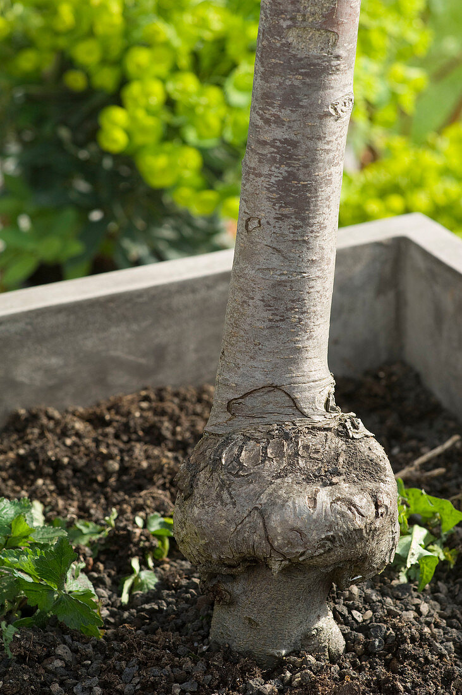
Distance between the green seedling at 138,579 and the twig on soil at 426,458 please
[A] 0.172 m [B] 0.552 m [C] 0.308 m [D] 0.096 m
[C]
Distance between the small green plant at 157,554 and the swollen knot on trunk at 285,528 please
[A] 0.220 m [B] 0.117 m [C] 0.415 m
[A]
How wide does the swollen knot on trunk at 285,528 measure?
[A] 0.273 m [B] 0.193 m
[B]
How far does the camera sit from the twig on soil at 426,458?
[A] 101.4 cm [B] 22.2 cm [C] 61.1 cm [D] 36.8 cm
[A]
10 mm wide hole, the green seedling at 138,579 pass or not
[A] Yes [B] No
[B]
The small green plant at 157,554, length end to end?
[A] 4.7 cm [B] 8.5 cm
[B]
